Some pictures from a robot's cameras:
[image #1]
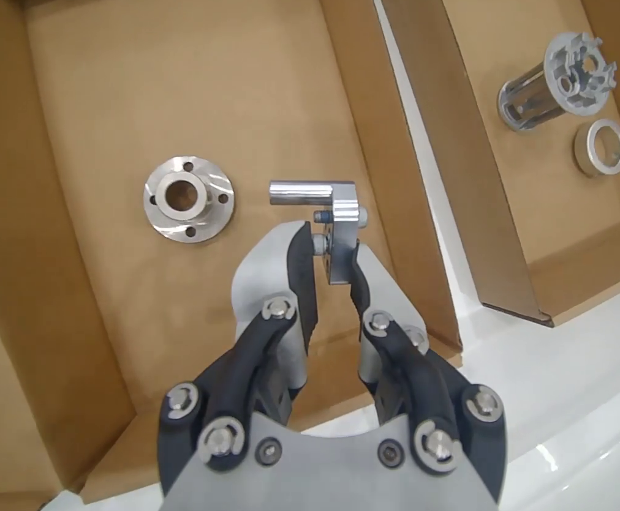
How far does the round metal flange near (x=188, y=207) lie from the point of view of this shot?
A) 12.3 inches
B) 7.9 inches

B)

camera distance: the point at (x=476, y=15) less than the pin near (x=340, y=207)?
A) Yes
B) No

B)

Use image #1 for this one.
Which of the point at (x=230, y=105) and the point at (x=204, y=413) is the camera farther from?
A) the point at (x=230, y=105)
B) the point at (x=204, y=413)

A)

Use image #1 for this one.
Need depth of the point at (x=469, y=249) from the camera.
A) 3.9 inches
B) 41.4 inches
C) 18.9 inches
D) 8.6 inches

D)

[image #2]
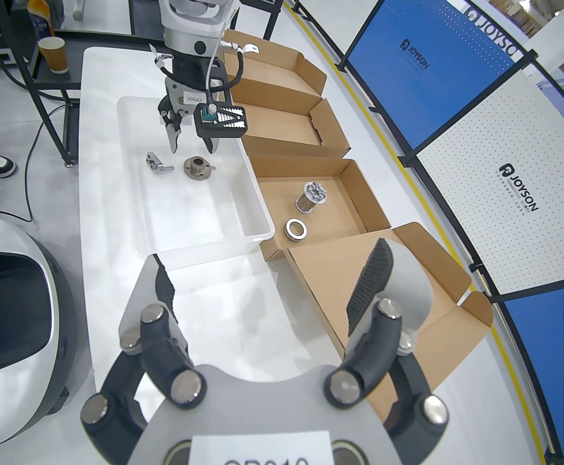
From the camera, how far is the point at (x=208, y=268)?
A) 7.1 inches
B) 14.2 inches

B)

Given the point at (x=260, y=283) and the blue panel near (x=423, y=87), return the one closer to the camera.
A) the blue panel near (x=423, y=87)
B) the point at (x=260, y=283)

B)

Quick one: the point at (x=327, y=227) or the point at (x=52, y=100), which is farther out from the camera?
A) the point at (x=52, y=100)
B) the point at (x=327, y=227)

A)

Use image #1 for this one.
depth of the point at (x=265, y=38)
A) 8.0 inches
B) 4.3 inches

A)

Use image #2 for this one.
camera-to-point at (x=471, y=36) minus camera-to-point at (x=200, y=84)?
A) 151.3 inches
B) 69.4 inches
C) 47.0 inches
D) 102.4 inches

C)

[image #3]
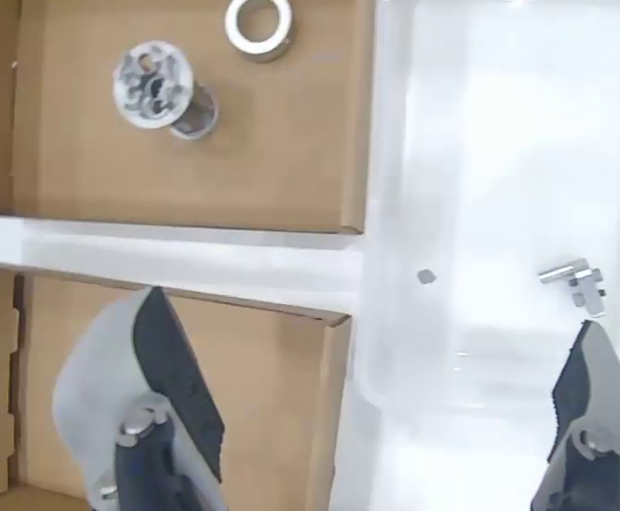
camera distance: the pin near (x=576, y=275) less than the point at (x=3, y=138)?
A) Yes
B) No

A)

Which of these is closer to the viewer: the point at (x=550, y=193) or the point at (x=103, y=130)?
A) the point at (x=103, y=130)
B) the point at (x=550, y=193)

B)

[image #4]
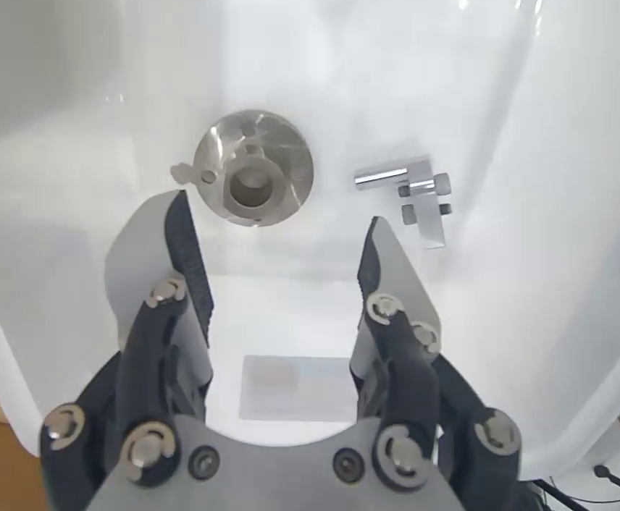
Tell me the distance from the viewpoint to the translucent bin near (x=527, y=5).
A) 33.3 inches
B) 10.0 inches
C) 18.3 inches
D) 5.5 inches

D)

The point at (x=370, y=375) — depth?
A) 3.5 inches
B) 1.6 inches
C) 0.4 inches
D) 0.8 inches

A)

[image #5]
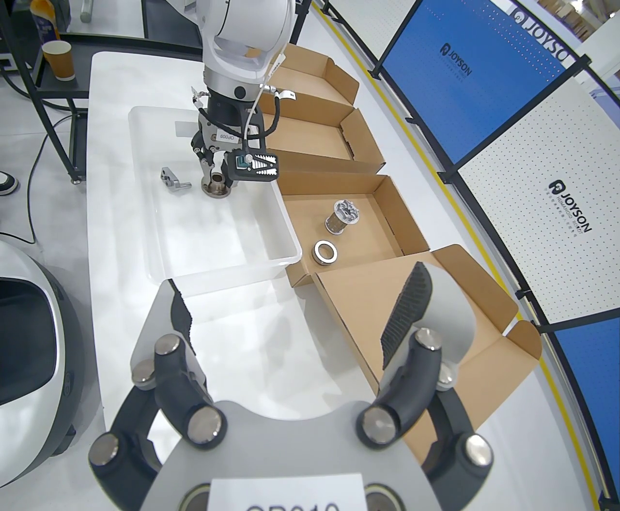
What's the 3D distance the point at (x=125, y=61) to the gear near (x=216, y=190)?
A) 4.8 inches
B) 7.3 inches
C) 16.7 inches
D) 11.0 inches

C)

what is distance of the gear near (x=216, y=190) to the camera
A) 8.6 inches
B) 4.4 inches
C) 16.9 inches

C)

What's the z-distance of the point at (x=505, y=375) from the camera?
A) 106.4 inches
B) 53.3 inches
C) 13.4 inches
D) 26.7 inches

C)

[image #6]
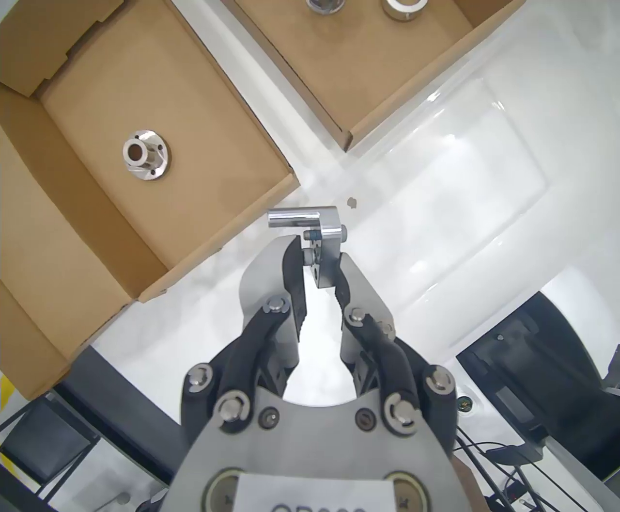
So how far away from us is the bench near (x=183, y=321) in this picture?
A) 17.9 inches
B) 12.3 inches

B)

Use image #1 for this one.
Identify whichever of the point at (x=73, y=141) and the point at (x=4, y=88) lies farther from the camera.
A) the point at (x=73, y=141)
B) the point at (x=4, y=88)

A)

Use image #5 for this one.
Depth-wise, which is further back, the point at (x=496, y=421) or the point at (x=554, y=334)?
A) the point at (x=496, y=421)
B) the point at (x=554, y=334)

B)

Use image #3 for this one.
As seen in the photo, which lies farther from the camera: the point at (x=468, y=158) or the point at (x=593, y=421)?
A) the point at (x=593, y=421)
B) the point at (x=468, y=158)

B)

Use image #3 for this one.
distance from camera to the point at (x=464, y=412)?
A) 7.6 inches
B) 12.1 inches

B)

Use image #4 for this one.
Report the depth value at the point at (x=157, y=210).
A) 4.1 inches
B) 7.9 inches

A)

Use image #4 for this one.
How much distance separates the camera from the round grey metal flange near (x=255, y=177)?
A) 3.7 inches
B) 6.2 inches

B)

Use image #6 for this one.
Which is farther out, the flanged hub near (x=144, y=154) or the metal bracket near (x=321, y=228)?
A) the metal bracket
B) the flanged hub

B)

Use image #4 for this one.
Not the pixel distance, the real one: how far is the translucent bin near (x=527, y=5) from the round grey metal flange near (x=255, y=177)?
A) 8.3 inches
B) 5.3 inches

B)

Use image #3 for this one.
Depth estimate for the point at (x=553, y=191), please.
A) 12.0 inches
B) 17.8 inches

A)

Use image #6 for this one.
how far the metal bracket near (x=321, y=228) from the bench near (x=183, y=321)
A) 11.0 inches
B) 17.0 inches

A)

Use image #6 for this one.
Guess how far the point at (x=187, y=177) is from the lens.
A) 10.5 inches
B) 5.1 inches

A)

